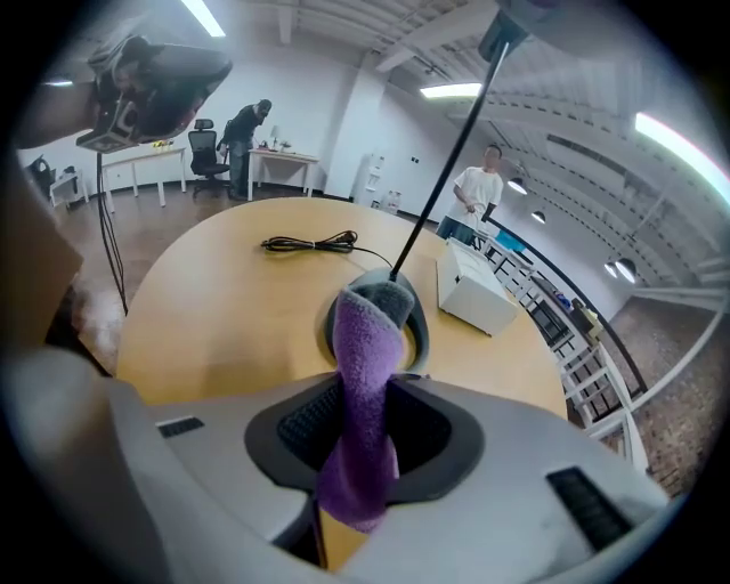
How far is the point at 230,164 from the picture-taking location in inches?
67.91

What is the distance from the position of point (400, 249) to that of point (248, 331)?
0.42 meters

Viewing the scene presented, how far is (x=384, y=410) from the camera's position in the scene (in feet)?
0.28

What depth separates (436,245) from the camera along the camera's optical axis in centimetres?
63.8

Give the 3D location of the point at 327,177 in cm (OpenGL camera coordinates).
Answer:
(-71.8, 210.6, -290.9)

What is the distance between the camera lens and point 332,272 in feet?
0.96

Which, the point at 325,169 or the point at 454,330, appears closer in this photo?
the point at 454,330

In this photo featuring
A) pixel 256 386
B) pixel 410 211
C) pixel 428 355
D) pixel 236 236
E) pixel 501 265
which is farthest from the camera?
pixel 410 211

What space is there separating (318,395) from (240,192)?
3.10m

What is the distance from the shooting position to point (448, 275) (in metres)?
0.33

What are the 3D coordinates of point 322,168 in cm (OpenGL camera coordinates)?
(-84.8, 234.0, -291.3)

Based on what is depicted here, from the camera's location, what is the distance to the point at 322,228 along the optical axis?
418 mm

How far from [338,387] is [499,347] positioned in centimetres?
35.4

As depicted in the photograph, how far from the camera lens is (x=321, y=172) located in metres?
2.97

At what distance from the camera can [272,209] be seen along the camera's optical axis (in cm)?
41.4

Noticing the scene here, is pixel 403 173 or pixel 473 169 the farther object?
pixel 403 173

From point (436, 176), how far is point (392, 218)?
13.617 feet
